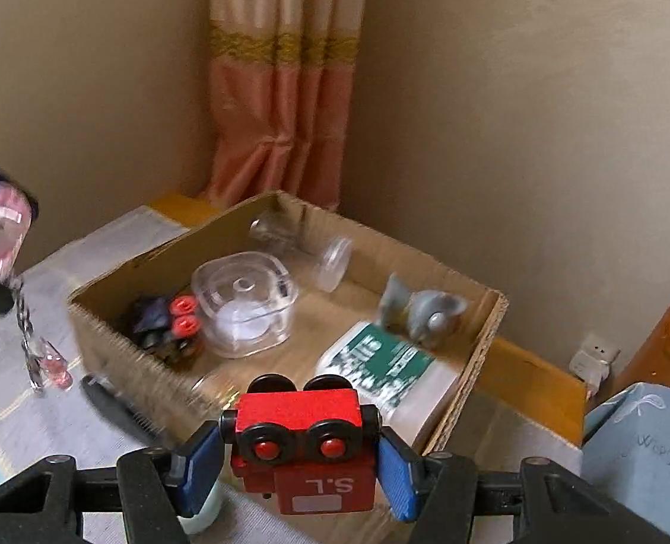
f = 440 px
(1) Camera-to-surface at x=281, y=322 range?
Solution: Looks like 36.0 centimeters.
(2) What's the depth of the green-white packet located at x=386, y=369 in this frame?
Solution: Roughly 28.8 centimeters.
(3) Find the distance between the dark toy car located at x=166, y=324 and the camera.
Solution: The dark toy car located at x=166, y=324 sits about 30.8 centimeters away.
(4) I want the one farther from the camera, the curtain located at x=285, y=96 or the red toy train car located at x=305, y=449.
Solution: The curtain, I'd say.
(5) 14 centimeters — is the black comb located at x=118, y=407 closer than that to the camera? (Y/N)
Solution: N
(6) How far is the curtain located at x=285, y=96 from the surface at x=281, y=322?
Solution: About 44.6 centimeters.
(7) What's the depth to the surface at x=366, y=223?
Solution: Its depth is about 106.9 centimeters.
